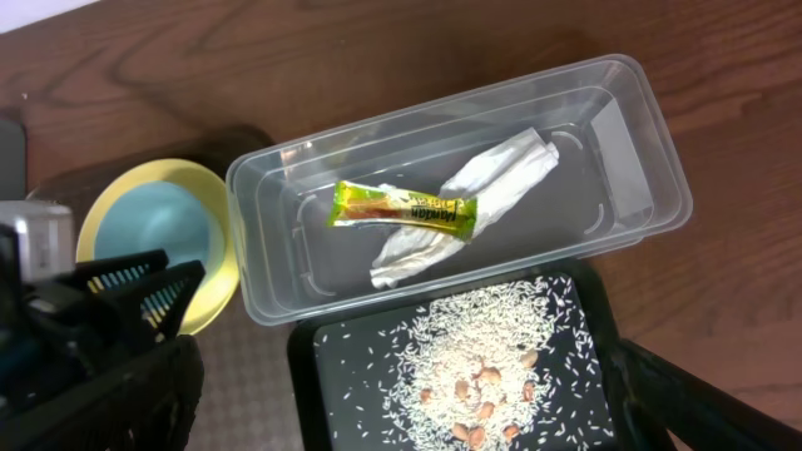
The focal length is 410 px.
<question>how far is the white napkin at [503, 173] in front of gripper along the direction its pointing
Report lengths in m.</question>
<answer>0.279 meters</answer>
<question>Left/right offset of the white napkin at [503, 173] with respect to the end effector in m?</question>
<answer>right 0.093 meters</answer>
